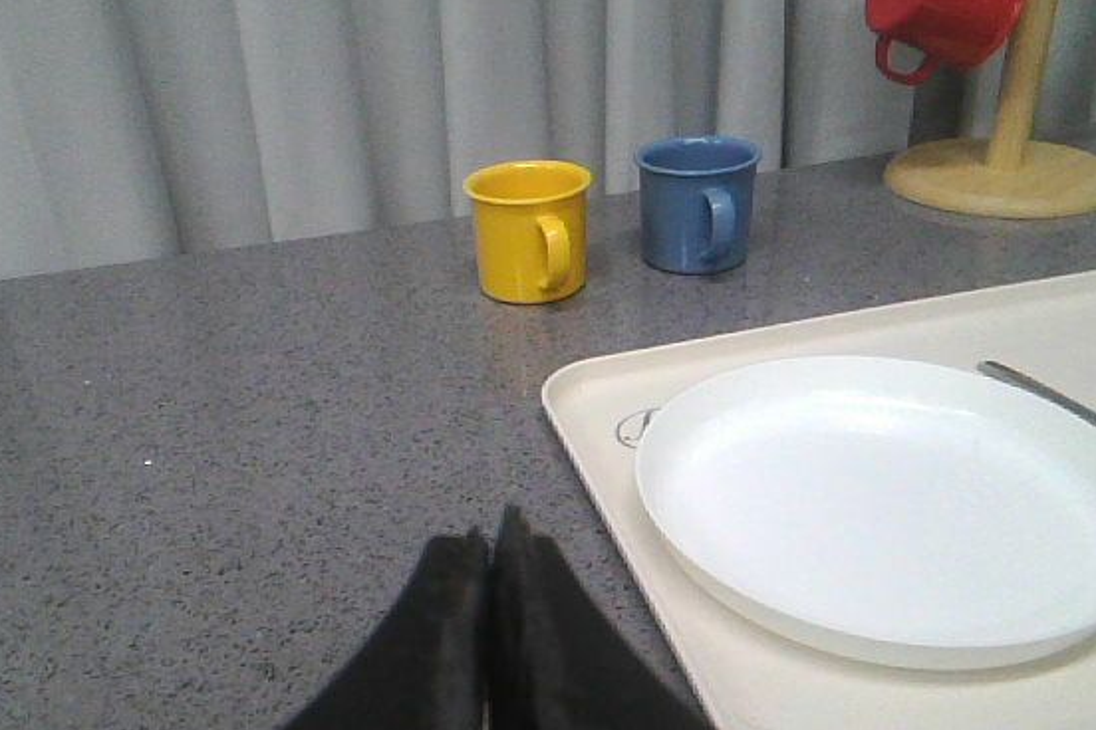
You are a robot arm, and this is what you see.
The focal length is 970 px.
the white plate at (898, 512) is the destination; in depth from the camera, the yellow mug goes closer
The horizontal direction the yellow mug must move in the image to reach the white plate at (898, 512) is right.
Toward the white plate at (898, 512), the yellow mug must move in the image in this vertical direction: down.
